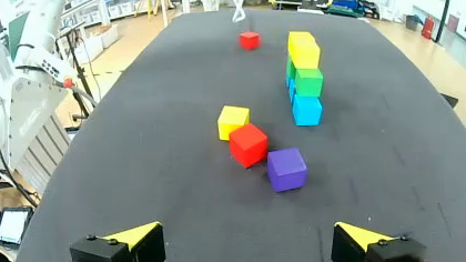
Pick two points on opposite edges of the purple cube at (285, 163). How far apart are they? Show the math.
Real span ≈ 4.2 cm
Edges: (283, 149), (290, 190)
Span in the image = sqrt((290 - 283)^2 + (190 - 149)^2) = 42 px
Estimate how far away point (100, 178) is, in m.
0.236
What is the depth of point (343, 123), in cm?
30.7
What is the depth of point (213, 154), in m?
0.266
